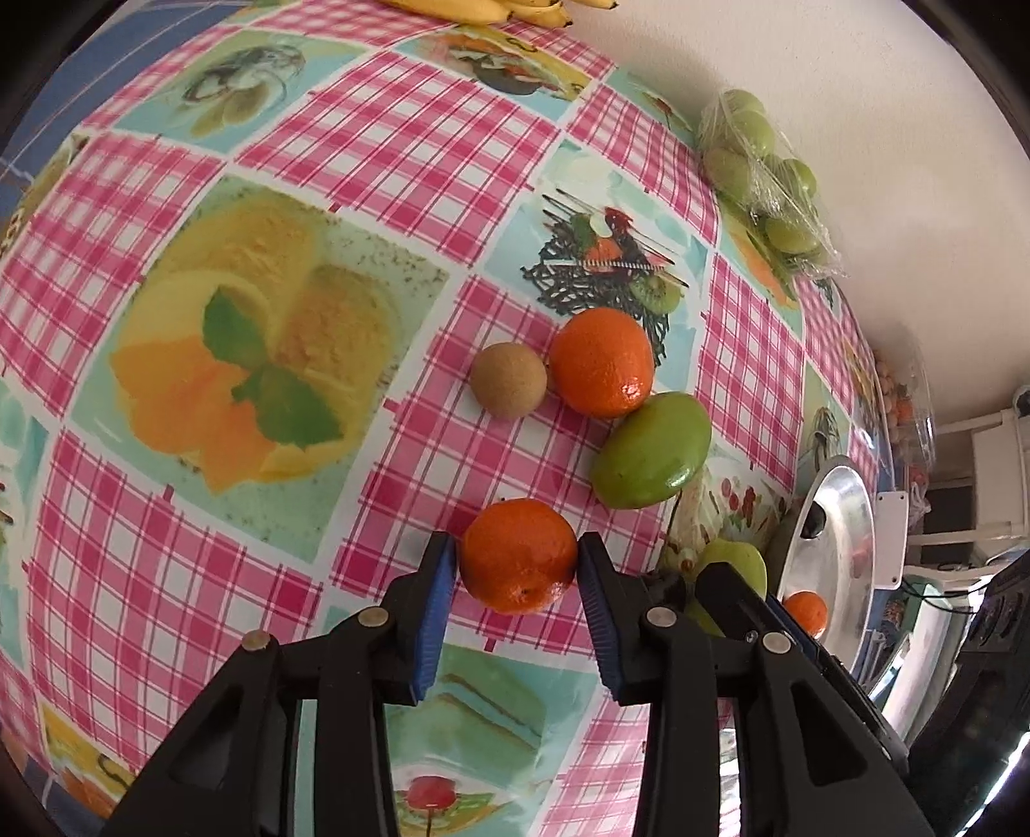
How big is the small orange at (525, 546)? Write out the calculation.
Physical span ≈ 3.5 cm
Edges: (483, 603), (553, 510)
Apparent span = √((553 - 483)² + (603 - 510)²) = 116 px
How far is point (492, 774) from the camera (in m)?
0.118
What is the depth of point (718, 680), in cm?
6.1
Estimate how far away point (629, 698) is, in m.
0.062
